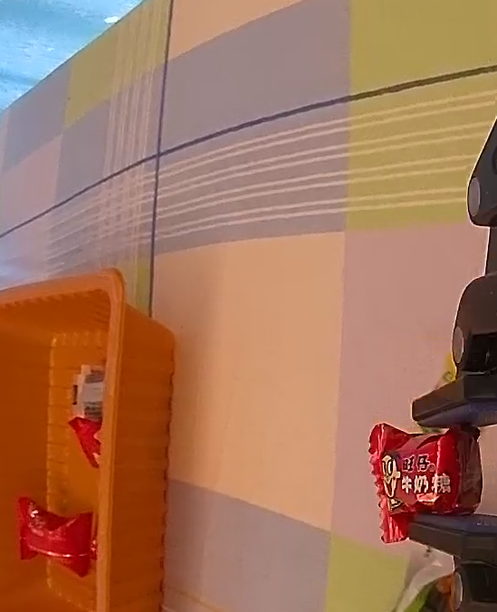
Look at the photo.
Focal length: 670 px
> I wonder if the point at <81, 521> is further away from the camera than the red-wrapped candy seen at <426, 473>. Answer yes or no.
Yes
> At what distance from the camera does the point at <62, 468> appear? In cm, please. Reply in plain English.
About 52 cm from the camera.
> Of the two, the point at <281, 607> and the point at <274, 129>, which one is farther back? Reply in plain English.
That's the point at <274, 129>.
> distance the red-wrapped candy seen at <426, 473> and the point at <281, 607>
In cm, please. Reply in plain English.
Somewhere around 23 cm.
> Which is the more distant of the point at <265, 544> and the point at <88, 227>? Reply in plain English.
I think the point at <88, 227>.
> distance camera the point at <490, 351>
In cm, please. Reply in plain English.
The point at <490, 351> sits about 10 cm away.
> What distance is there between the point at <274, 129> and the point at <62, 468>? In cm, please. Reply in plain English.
Around 31 cm, point to point.
